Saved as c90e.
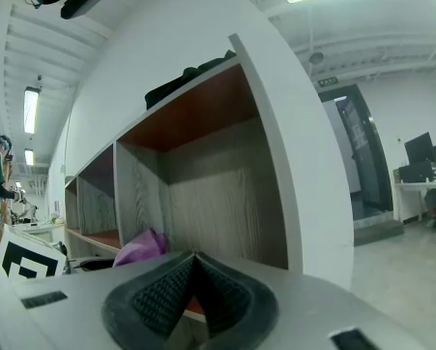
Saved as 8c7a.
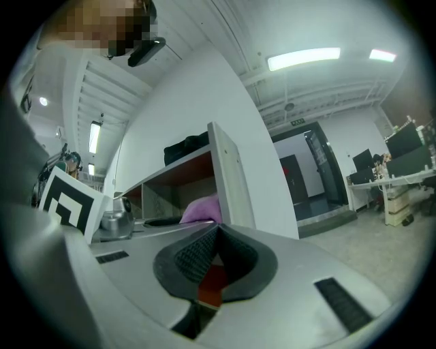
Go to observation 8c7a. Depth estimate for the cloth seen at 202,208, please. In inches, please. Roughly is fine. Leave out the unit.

5

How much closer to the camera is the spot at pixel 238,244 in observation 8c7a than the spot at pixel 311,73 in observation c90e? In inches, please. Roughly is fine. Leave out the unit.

73

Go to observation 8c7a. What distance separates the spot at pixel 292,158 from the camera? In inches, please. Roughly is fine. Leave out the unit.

111

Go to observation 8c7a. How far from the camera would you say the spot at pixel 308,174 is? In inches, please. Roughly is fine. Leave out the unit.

98

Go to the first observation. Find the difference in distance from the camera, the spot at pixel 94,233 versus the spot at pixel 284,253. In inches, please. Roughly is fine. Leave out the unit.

6

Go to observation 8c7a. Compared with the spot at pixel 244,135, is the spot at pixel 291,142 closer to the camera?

nope

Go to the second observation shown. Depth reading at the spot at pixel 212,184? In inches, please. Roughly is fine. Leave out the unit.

12

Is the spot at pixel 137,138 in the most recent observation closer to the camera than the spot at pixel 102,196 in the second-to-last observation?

nope

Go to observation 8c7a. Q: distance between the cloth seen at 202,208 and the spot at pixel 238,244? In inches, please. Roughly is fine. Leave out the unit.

3

